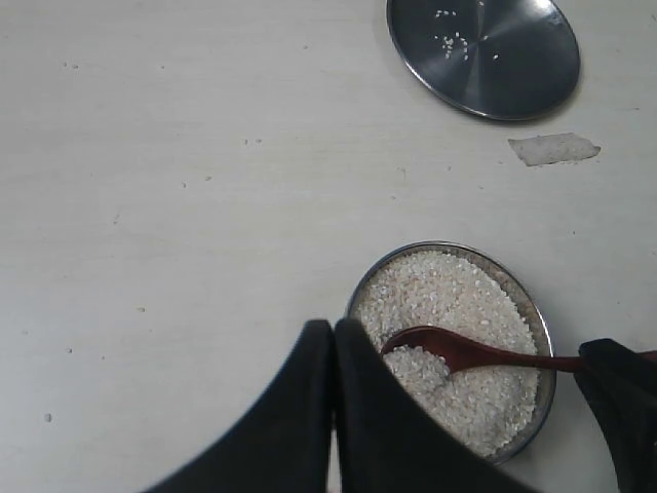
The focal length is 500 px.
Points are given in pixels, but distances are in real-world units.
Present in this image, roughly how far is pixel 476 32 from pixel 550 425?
0.371m

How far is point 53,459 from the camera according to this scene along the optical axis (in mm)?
311

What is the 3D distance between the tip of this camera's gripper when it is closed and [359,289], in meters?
0.206

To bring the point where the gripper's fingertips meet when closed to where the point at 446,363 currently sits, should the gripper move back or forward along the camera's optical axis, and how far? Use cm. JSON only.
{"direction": "forward", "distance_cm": 21.0}

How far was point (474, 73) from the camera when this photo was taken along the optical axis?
0.495 m

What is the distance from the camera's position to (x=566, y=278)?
1.400 ft

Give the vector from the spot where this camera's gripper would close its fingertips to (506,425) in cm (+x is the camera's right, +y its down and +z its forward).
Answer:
(10.9, 9.2, 19.4)

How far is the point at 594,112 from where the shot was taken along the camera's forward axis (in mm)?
508

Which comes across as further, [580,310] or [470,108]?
[470,108]

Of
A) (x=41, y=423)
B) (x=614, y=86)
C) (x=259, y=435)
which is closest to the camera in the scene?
(x=259, y=435)

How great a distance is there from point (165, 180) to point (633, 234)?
40.8 centimetres

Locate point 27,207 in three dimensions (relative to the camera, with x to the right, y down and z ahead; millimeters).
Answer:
(-215, -11, 367)

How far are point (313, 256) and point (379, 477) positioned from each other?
1.093 ft

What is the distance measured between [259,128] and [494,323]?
24.1 cm

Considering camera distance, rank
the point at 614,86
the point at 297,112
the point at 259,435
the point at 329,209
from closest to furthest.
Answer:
the point at 259,435 < the point at 329,209 < the point at 297,112 < the point at 614,86

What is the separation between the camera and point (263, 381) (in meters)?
0.350

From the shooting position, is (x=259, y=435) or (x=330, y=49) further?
(x=330, y=49)

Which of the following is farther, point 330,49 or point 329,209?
point 330,49

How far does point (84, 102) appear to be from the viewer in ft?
1.337

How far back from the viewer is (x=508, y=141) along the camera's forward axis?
1.555ft

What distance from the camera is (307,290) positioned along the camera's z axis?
1.251 ft

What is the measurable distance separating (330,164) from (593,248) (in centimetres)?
24.1

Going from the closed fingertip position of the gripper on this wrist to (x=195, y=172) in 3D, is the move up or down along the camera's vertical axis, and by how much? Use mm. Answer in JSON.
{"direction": "up", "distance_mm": 73}

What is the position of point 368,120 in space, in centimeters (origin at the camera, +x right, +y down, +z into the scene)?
(3.7, -9.2, 45.3)

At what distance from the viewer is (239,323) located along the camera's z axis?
1.189 feet

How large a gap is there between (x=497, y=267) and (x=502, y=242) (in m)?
0.084

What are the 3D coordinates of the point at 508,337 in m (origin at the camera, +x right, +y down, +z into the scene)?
(0.121, 0.076, 0.337)
